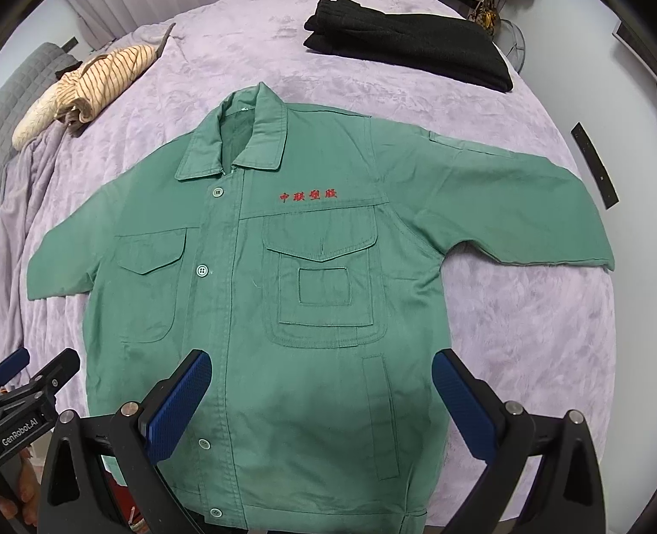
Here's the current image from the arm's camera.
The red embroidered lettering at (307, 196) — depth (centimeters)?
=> 31.8 centimeters
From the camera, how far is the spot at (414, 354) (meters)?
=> 0.252 meters
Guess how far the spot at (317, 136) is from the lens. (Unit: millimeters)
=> 338 millimeters
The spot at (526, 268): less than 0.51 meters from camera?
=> Yep
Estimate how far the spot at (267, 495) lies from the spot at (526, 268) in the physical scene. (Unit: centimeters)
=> 41.5 centimeters
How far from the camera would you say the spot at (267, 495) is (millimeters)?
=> 209 millimeters
